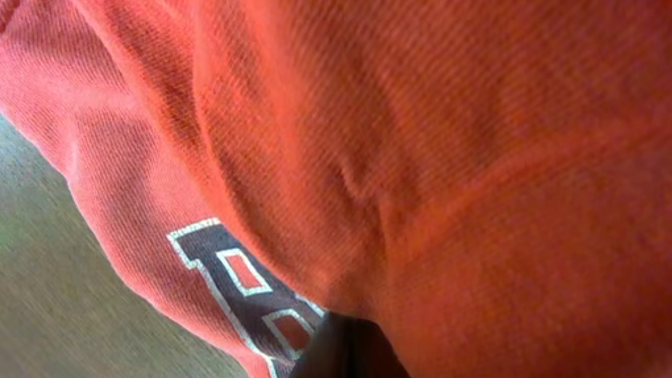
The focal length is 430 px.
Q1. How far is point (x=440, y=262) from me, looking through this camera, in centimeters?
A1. About 7.9 cm from the camera.

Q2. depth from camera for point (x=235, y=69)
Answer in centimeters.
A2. That's 7.9 cm.

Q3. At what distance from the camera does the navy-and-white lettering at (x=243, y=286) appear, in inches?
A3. The navy-and-white lettering at (x=243, y=286) sits about 4.1 in away.

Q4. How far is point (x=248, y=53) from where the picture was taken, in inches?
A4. About 3.0 in.

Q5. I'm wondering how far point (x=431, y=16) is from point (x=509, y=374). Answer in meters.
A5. I'd say 0.065 m.

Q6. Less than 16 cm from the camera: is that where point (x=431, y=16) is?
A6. yes

